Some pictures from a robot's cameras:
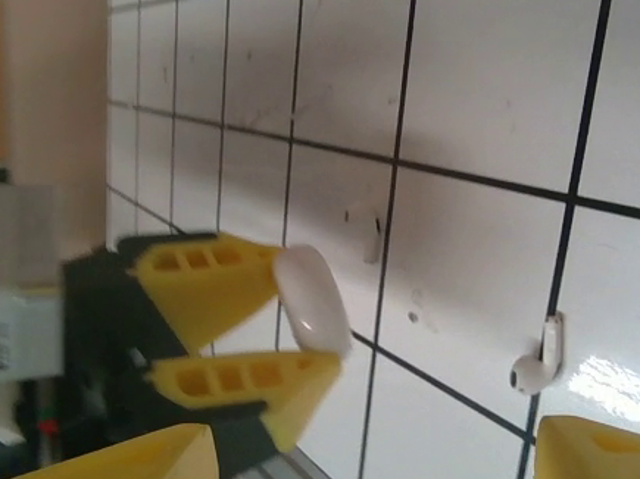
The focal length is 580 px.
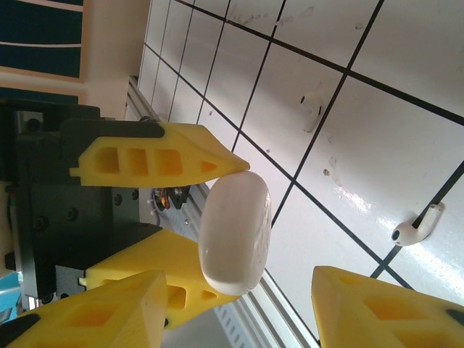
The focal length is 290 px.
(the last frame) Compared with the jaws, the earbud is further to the right in the image.
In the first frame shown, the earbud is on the right.
